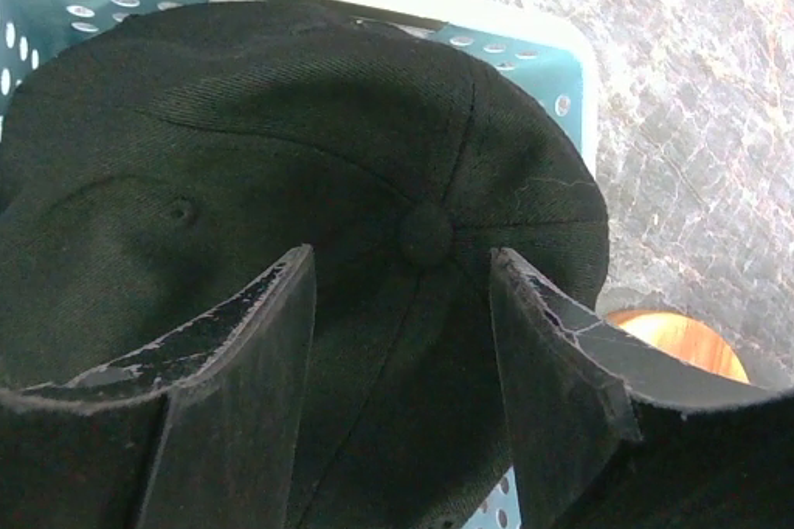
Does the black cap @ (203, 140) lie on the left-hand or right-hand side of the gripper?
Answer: left
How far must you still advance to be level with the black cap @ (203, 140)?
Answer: 0.8 inches
